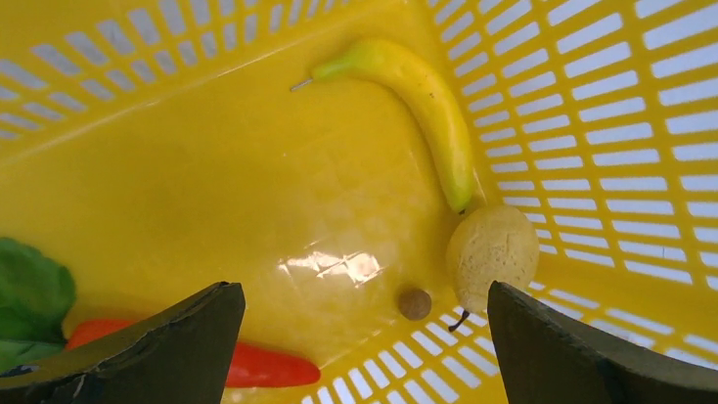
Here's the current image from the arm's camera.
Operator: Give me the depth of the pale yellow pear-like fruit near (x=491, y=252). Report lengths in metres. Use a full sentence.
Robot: Along the camera's viewing axis, the pale yellow pear-like fruit near (x=491, y=252) is 0.307 m out.
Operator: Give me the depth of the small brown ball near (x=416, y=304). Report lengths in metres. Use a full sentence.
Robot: Along the camera's viewing axis, the small brown ball near (x=416, y=304) is 0.345 m out.
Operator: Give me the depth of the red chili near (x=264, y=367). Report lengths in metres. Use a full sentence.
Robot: Along the camera's viewing axis, the red chili near (x=264, y=367) is 0.314 m out.
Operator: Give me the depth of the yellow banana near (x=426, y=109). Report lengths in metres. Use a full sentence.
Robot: Along the camera's viewing axis, the yellow banana near (x=426, y=109) is 0.321 m out.
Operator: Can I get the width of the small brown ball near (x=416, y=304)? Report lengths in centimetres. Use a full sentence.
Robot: The span of the small brown ball near (x=416, y=304) from edge to edge is 2.8 cm.
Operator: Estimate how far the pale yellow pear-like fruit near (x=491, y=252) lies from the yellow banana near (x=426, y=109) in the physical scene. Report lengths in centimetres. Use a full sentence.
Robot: The direct distance between the yellow banana near (x=426, y=109) and the pale yellow pear-like fruit near (x=491, y=252) works out to 11.9 cm.
